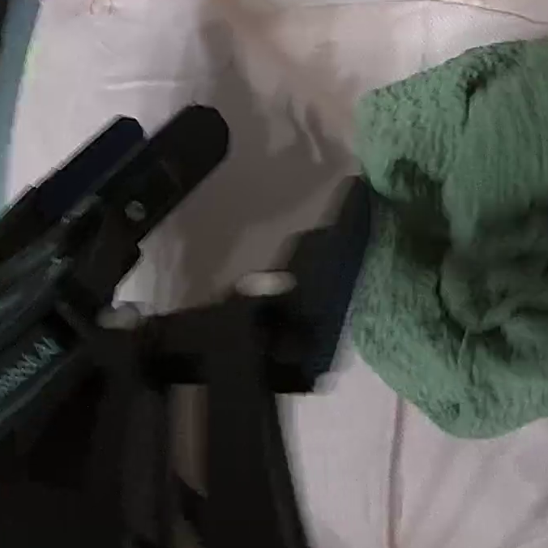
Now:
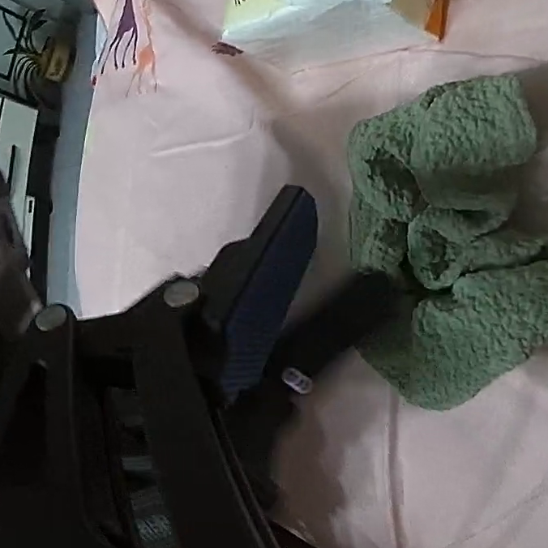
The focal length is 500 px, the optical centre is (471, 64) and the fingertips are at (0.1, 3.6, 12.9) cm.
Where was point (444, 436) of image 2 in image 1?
[460, 456]
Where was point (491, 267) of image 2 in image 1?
out of view
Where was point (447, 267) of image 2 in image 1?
[498, 298]
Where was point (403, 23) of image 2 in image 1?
out of view
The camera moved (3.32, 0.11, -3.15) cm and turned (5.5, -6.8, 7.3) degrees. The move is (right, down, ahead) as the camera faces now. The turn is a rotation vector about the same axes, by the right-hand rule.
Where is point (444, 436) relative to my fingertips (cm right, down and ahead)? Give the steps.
Match in image 1: (460, 456)
Lens distortion: too large to triangulate
Estimated depth ≈ 13.2 cm
Right of the camera ≈ -0.9 cm
Down from the camera ≈ 12.4 cm
From the fingertips = (right, down, depth) - fingertips = (-0.9, 12.4, 13.2) - (0.1, 3.6, 12.9) = (-1.0, 8.8, 0.3) cm
Would closing now pinch that exact spot? no
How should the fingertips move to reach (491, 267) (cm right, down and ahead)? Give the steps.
Match in image 1: out of view, so can't triangulate
Estimated depth ≈ 12.8 cm
Right of the camera ≈ 0.5 cm
Down from the camera ≈ 5.5 cm
From the fingertips = (right, down, depth) - fingertips = (0.5, 5.5, 12.8) - (0.1, 3.6, 12.9) = (0.4, 1.9, -0.1) cm
Would closing now pinch that exact spot? maybe
